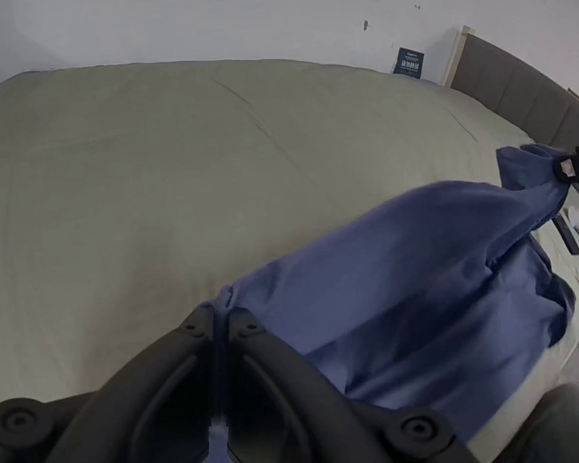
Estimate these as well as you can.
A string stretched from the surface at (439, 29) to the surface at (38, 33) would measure 1.737 m.
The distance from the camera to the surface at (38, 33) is 0.504 m.
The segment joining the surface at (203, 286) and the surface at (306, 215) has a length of 0.165 m.
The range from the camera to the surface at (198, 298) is 0.266 m.
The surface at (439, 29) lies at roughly 1.042 m from the camera.
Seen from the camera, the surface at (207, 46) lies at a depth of 0.811 m.
